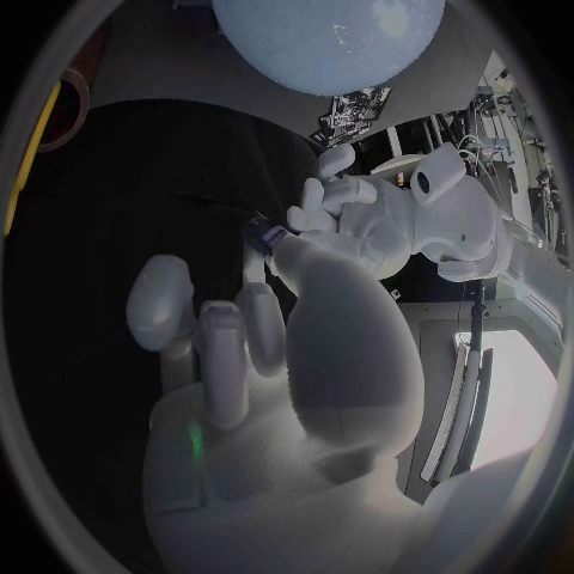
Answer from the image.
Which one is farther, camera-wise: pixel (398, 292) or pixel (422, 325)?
pixel (398, 292)
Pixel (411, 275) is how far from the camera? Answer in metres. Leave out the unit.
2.27
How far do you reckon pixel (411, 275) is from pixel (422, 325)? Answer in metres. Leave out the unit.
0.77
